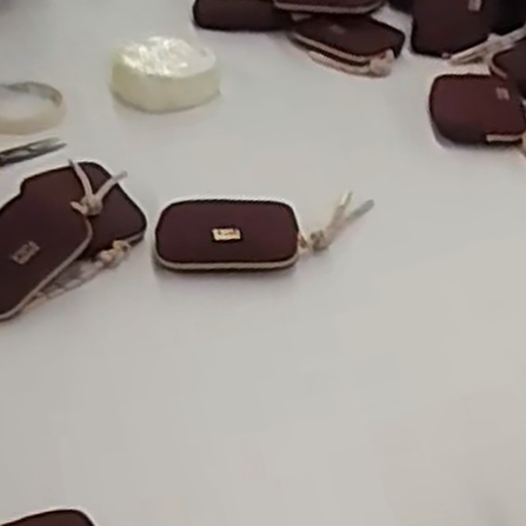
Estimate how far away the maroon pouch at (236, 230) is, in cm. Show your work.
Endpoints: (154, 235), (300, 235)
Real span ≈ 12.2 cm
Span in pixels = 300 − 154 = 146 px
Focal length ≈ 920 px
Distance = focal length × real span ÷ span in pixels = 920 × 12.2 ÷ 146 = 76.9 cm
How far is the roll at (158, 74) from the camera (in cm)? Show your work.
Endpoints: (110, 74), (220, 74)
Real span ≈ 11.5 cm
Span in pixels = 220 − 110 = 110 px
Distance = focal length × real span ÷ span in pixels = 920 × 11.5 ÷ 110 = 96.2 cm
